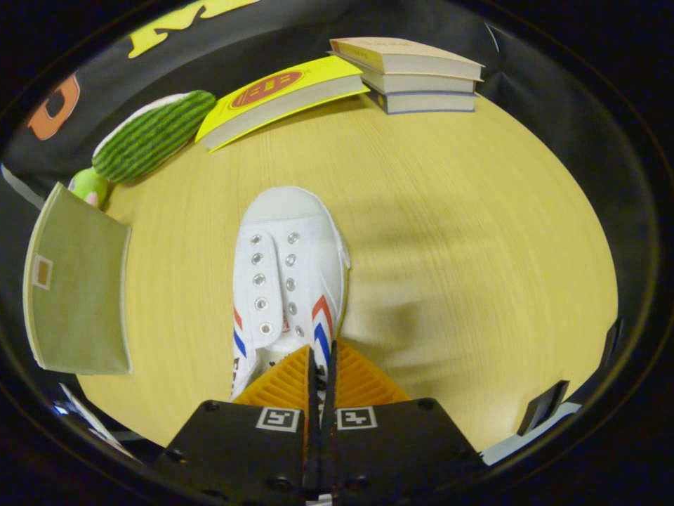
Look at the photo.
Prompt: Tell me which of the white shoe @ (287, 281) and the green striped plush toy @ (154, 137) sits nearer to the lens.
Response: the white shoe

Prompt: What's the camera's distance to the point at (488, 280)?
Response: approx. 158 millimetres

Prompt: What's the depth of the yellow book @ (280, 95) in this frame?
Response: approx. 230 millimetres

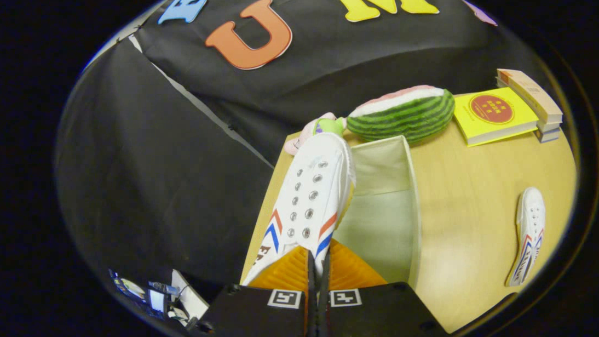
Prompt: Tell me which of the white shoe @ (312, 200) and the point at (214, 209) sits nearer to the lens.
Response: the white shoe @ (312, 200)

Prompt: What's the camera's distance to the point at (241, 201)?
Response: approx. 868 millimetres

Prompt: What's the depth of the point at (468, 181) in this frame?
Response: approx. 238 millimetres

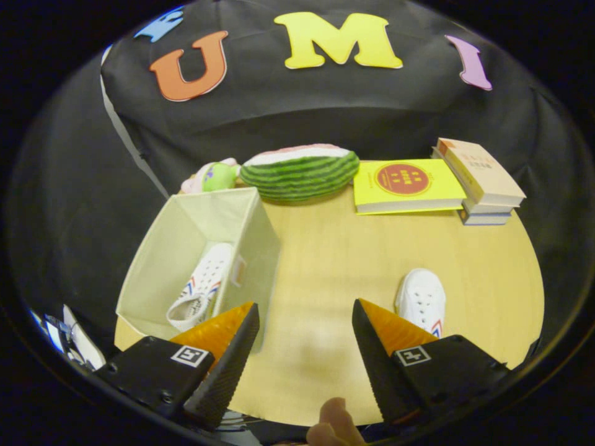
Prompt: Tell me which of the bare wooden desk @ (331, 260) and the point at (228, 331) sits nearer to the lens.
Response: the point at (228, 331)

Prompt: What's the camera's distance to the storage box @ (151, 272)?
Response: approx. 279 millimetres

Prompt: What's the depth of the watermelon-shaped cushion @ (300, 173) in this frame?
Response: approx. 409 millimetres

